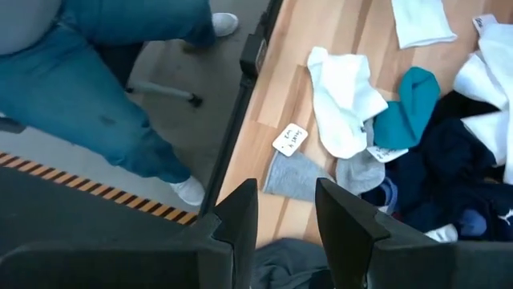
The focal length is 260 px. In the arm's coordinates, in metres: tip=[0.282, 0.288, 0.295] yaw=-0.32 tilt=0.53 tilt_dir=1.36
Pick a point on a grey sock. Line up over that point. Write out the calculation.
Grey sock: at (292, 172)
Going straight down, the gripper lands at: (279, 189)
Offset right in the picture ≈ 0.020 m
Offset up in the picture ≈ 0.023 m
Picture right, in the arm's axes = (cos(yaw), sin(yaw)) = (cos(-0.32), sin(-0.32)) = (0.949, -0.315)
Picture up, in the arm's axes = (-sin(yaw), cos(yaw)) = (0.315, 0.949)
Move = offset right × picture right + offset up × picture up = 0.020 × (0.949, -0.315) + 0.023 × (0.315, 0.949) = (0.026, 0.016) m
Goal = tip + move = (0.282, 0.288) + (0.026, 0.016) = (0.308, 0.304) m
Distance to move = √(0.026² + 0.016²) = 0.031 m
Lined up before moving (within 0.02 m)? 0.031 ≥ 0.02, so no
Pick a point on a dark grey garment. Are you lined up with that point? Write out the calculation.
Dark grey garment: at (280, 269)
Going straight down, the gripper lands at: (279, 189)
Offset right in the picture ≈ 0.000 m
Offset up in the picture ≈ -0.114 m
Picture right, in the arm's axes = (cos(yaw), sin(yaw)) = (cos(-0.32), sin(-0.32)) = (0.949, -0.315)
Picture up, in the arm's axes = (-sin(yaw), cos(yaw)) = (0.315, 0.949)
Move = offset right × picture right + offset up × picture up = 0.000 × (0.949, -0.315) + (-0.114) × (0.315, 0.949) = (-0.036, -0.108) m
Goal = tip + move = (0.282, 0.288) + (-0.036, -0.108) = (0.246, 0.180) m
Distance to move = √((-0.036)² + (-0.108)²) = 0.114 m
Lined up (within 0.02 m)? 0.114 ≥ 0.02, so no
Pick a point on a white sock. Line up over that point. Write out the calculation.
White sock: at (345, 104)
Going straight down, the gripper lands at: (279, 189)
Offset right in the picture ≈ 0.092 m
Offset up in the picture ≈ 0.115 m
Picture right, in the arm's axes = (cos(yaw), sin(yaw)) = (cos(-0.32), sin(-0.32)) = (0.949, -0.315)
Picture up, in the arm's axes = (-sin(yaw), cos(yaw)) = (0.315, 0.949)
Move = offset right × picture right + offset up × picture up = 0.092 × (0.949, -0.315) + 0.115 × (0.315, 0.949) = (0.124, 0.080) m
Goal = tip + move = (0.282, 0.288) + (0.124, 0.080) = (0.406, 0.368) m
Distance to move = √(0.124² + 0.080²) = 0.148 m
Lined up before moving (within 0.02 m)? 0.148 ≥ 0.02, so no
